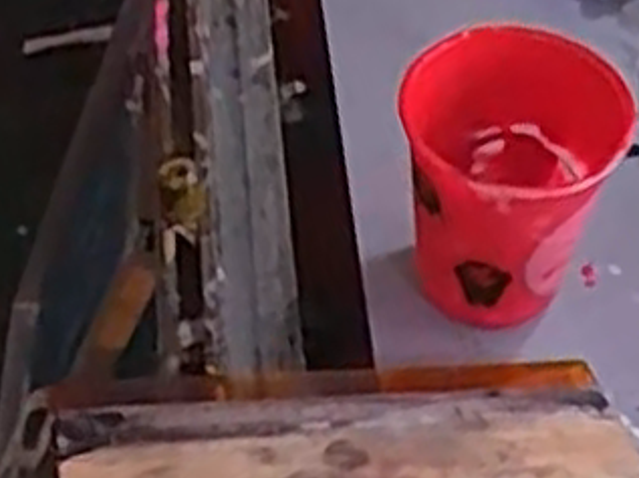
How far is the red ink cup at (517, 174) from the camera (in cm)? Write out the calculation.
Edge pixels: (511, 23), (511, 327)
Physical size: about 16.2 cm
Apparent size = 327 - 23 = 304 px
Focal length: about 1420 px
Distance from the camera = focal length * physical size / apparent size = 1420 * 16.2 / 304 = 75.7 cm
